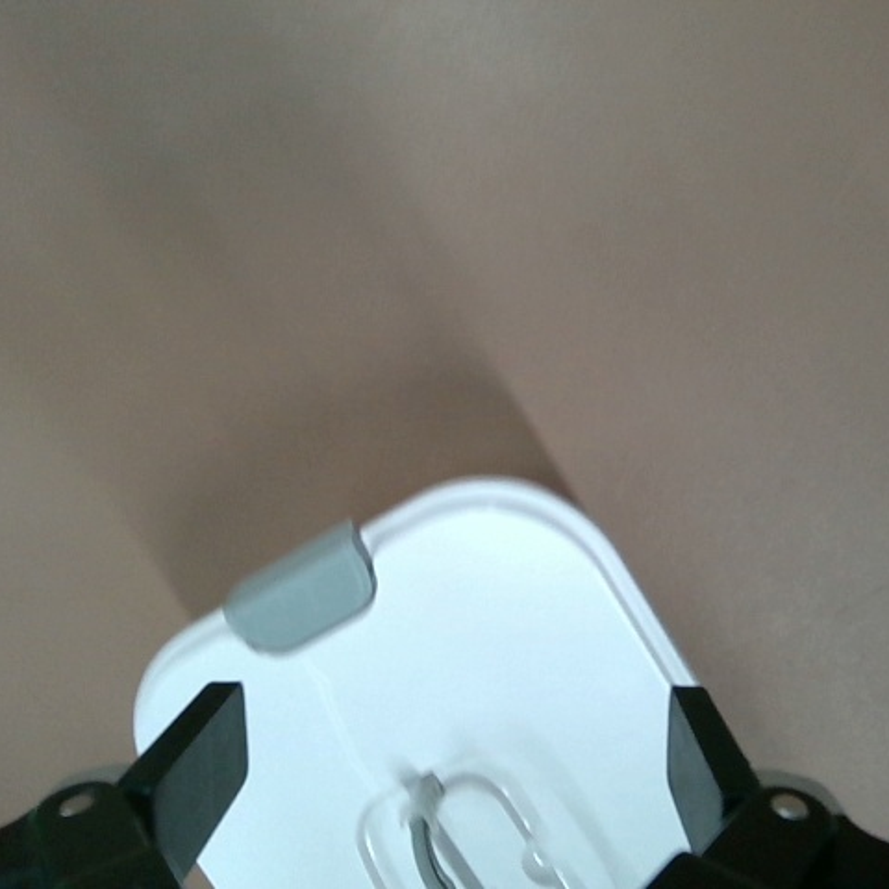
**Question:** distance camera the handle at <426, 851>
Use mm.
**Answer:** 301 millimeters, roughly.

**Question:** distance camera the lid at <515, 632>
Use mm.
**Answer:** 287 millimeters, roughly.

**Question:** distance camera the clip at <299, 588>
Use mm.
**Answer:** 285 millimeters, roughly.

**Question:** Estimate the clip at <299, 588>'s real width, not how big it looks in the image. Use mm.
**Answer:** My estimate is 36 millimeters.

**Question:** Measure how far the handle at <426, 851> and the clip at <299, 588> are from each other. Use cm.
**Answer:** About 12.5 centimeters apart.

